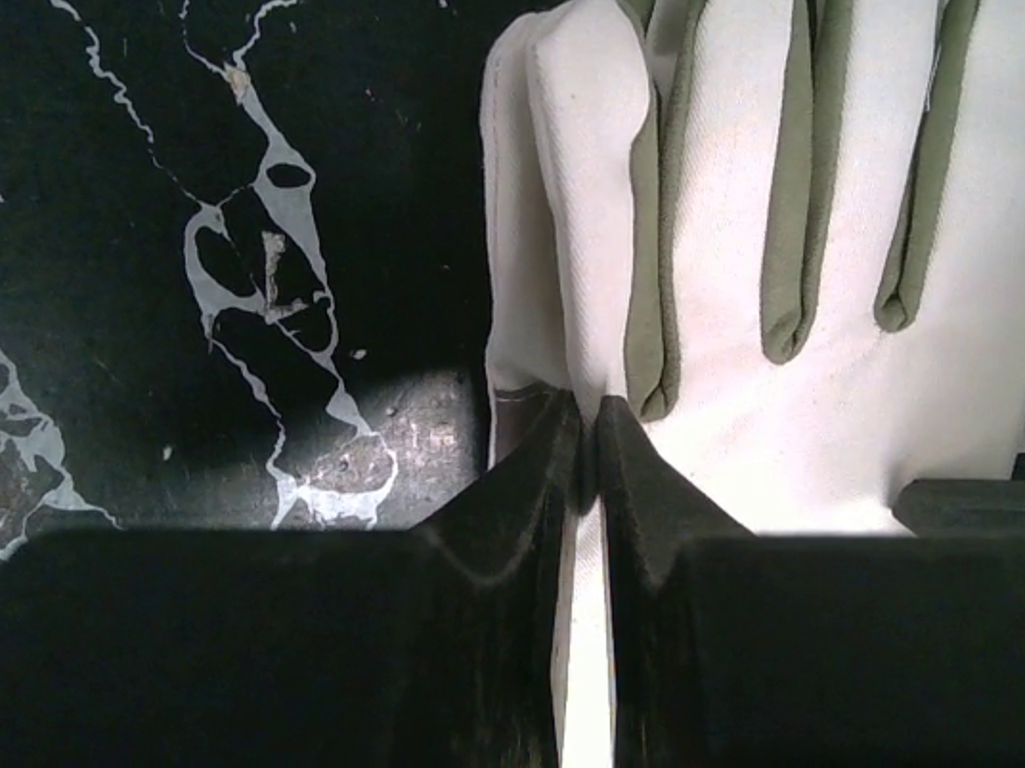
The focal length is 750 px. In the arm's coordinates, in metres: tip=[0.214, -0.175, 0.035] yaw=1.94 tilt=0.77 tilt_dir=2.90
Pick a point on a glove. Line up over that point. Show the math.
Glove: pixel (794, 155)
Where the gripper would land: (533, 371)
Offset right in the picture ≈ 0.046 m
Offset up in the picture ≈ 0.049 m
Picture right, in the arm's axes = (cos(yaw), sin(yaw)) = (cos(1.94), sin(1.94)) = (-0.361, 0.933)
Picture up, in the arm's axes = (-sin(yaw), cos(yaw)) = (-0.933, -0.361)
Move = offset right · picture right + offset up · picture up = 0.046 · (-0.361, 0.933) + 0.049 · (-0.933, -0.361) = (-0.062, 0.025) m
Target = tip + move = (0.214, -0.175) + (-0.062, 0.025) = (0.152, -0.150) m
Distance to move = √((-0.062)² + 0.025²) = 0.067 m
Lined up before the move (within 0.02 m)? 0.067 ≥ 0.02, so no
